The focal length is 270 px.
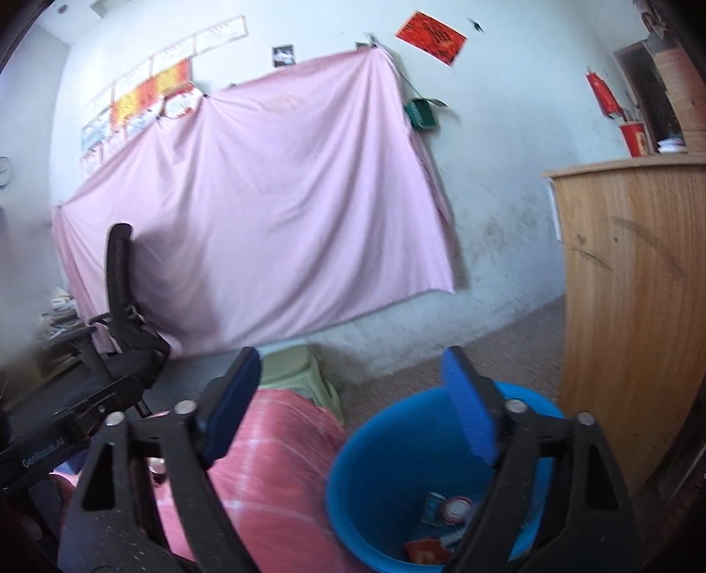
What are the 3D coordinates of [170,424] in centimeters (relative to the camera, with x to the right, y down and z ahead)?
(-5.4, 4.3, 6.0)

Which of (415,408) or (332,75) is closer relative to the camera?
(415,408)

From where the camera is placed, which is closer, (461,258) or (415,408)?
(415,408)

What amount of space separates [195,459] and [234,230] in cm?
107.7

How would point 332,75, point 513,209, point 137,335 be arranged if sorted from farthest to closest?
point 513,209, point 332,75, point 137,335

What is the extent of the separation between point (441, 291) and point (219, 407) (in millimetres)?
1186

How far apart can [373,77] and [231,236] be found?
2.993 feet

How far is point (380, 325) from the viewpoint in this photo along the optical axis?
1.17 metres

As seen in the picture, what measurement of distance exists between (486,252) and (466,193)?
293 mm

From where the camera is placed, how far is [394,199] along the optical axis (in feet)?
3.43

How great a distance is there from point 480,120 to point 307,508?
1486 millimetres

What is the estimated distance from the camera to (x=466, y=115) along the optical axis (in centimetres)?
103.3

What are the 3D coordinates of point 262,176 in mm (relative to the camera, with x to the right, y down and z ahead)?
(-343, -420, 992)

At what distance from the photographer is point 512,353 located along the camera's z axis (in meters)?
1.02

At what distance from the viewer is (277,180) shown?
1000 mm

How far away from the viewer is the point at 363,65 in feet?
3.00

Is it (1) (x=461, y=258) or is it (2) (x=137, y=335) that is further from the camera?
(1) (x=461, y=258)

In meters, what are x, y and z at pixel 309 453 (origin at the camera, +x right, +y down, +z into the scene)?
(-0.051, 0.227, 0.301)

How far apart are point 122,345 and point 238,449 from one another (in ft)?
4.05

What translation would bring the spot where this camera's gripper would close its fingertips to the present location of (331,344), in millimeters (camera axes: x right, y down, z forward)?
(-74, 240, 1032)

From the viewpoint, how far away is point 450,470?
1.120 feet

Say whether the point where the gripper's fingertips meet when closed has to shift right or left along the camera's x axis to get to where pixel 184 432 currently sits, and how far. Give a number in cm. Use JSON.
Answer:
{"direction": "left", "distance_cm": 4.8}

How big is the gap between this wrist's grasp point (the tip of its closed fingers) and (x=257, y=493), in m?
0.19

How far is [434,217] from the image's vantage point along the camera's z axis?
1003 mm

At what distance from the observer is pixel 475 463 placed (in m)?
0.33

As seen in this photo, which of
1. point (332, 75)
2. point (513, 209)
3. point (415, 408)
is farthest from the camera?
point (513, 209)

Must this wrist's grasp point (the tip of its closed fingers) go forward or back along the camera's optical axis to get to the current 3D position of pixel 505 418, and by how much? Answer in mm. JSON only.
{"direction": "back", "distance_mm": 63}
